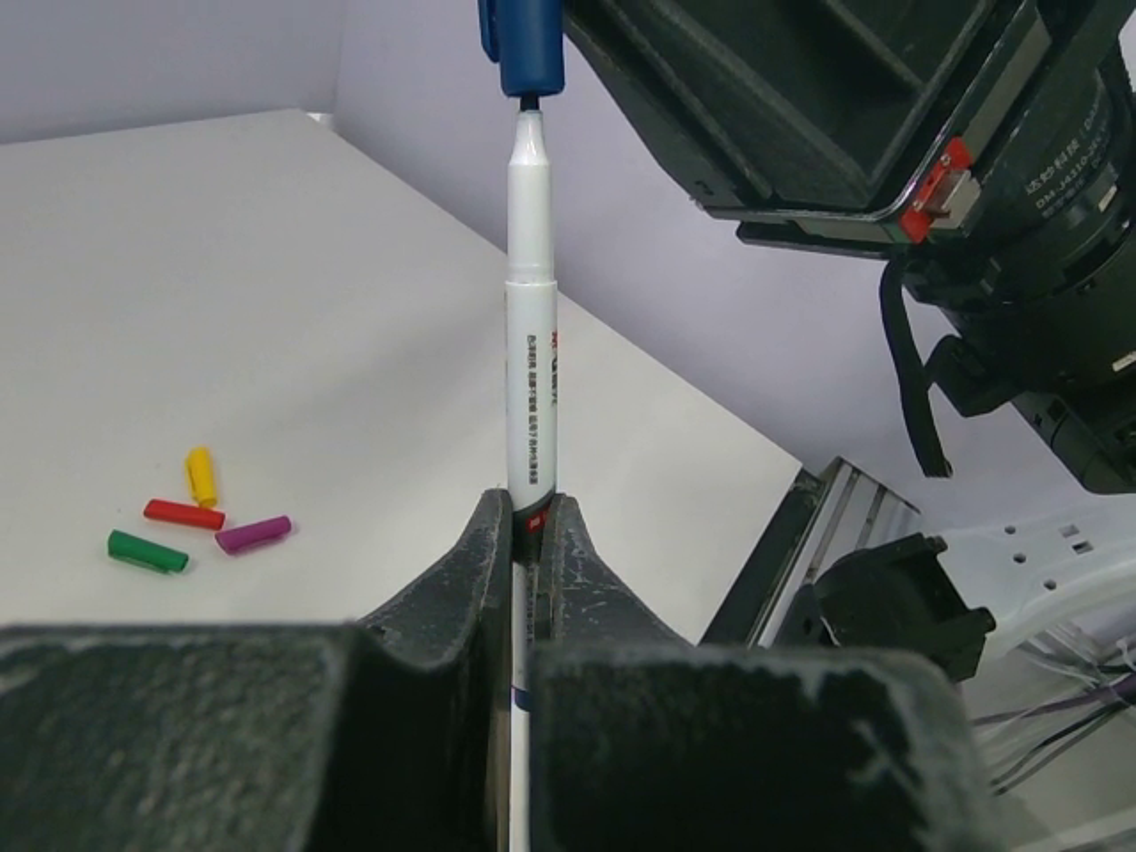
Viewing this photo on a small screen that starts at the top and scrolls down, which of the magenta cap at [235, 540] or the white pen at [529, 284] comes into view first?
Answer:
the white pen
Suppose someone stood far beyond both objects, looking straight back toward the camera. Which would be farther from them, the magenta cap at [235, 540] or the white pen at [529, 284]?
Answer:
the white pen
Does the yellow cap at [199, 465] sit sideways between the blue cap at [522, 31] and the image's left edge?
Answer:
yes
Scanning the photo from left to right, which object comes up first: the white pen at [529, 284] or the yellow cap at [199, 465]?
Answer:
the yellow cap
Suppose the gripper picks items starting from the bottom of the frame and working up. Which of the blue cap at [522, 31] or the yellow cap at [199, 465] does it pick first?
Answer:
the yellow cap
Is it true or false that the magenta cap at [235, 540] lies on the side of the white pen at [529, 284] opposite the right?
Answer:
true
